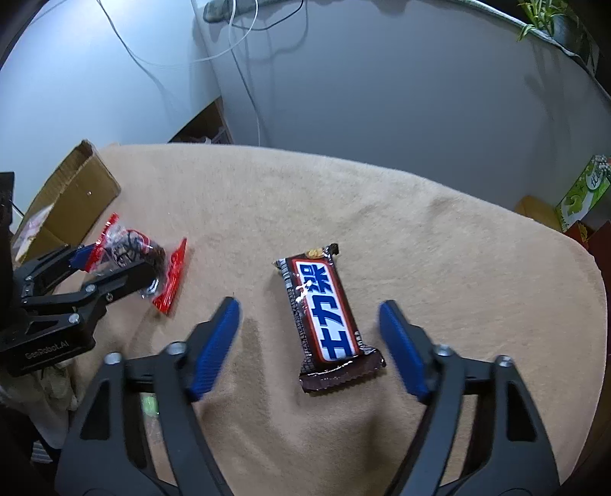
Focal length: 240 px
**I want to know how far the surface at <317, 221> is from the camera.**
Approx. 15.9 centimetres.

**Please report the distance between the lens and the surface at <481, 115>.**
Approx. 35.9 centimetres.

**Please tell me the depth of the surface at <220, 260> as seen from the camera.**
Approx. 15.2 centimetres.

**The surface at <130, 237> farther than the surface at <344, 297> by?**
Approx. 2.4 centimetres.

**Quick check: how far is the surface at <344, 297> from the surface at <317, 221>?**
Approx. 6.3 centimetres.

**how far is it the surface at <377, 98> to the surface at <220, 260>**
Approx. 51.0 centimetres.

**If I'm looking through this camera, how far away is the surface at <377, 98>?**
Approx. 45.5 centimetres.

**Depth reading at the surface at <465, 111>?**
Approx. 37.6 centimetres.

